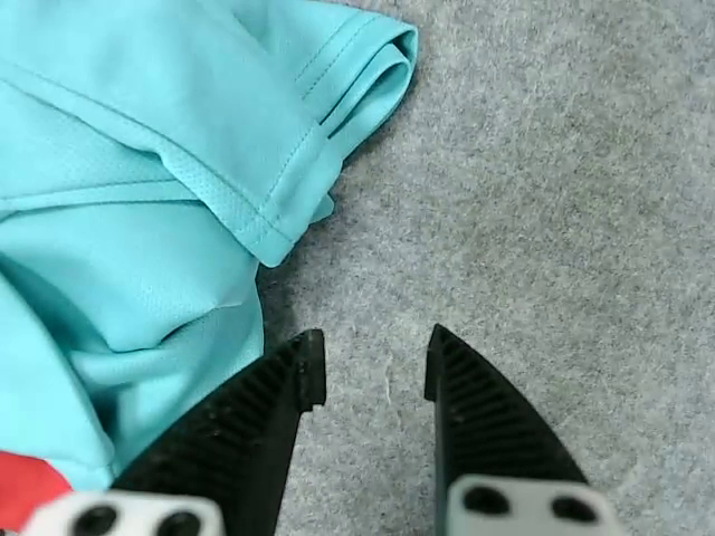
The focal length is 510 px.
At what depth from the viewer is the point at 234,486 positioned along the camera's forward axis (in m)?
0.081

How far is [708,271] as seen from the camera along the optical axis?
8.98 inches

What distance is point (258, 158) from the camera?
0.149m

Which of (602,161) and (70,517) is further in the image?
(602,161)

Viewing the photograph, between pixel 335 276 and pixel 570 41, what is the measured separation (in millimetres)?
136

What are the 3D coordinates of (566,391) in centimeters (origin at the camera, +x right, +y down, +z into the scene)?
(10.2, 5.9, 23.2)

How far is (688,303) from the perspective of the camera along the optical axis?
9.04 inches

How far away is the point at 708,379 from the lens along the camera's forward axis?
23.6 cm

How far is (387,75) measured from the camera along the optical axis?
0.192m

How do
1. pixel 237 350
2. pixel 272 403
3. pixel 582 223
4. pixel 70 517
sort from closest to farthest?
pixel 70 517 < pixel 272 403 < pixel 237 350 < pixel 582 223

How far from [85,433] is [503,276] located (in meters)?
0.169

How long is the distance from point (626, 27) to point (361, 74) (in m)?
0.115

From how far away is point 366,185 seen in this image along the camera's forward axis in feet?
0.694

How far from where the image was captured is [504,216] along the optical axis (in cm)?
21.8

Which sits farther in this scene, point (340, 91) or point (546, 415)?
point (546, 415)

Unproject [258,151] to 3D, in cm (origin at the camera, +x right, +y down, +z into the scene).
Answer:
(-2.5, -3.2, 14.9)

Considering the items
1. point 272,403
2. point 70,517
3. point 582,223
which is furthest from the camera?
point 582,223

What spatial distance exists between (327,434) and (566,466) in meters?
0.157

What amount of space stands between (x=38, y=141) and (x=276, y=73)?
70 millimetres

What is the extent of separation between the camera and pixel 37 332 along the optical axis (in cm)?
14.7

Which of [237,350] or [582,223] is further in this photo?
[582,223]

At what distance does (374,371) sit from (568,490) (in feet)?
0.493

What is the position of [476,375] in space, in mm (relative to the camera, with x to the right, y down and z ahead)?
(29, 25, 111)
